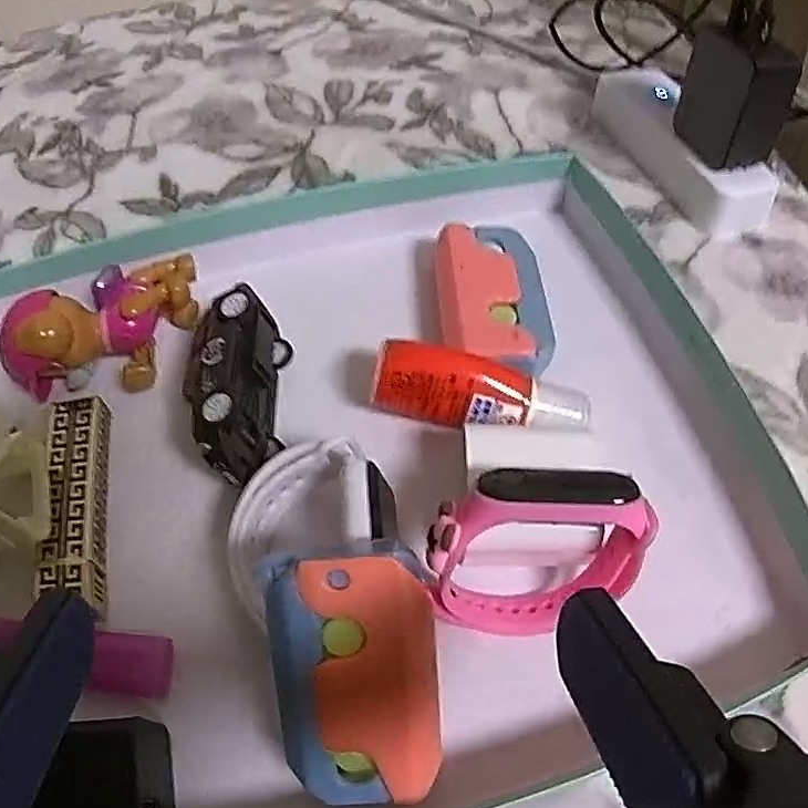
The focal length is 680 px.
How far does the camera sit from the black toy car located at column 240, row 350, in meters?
~0.226 m
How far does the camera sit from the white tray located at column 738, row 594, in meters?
~0.191 m
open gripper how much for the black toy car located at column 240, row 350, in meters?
~0.031 m
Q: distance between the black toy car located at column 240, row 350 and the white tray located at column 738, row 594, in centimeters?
~18.9 cm
